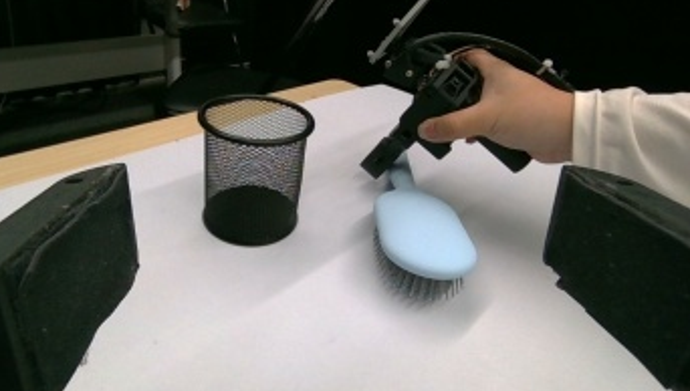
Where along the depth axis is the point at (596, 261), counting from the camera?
0.087m.
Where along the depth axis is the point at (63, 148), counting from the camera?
0.472m.
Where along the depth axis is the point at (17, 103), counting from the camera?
1.788m.
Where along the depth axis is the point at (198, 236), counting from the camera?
0.355m.
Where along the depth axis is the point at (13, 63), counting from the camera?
1.353m.
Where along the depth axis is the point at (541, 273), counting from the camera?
0.386m.
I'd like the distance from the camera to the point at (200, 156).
0.463m.
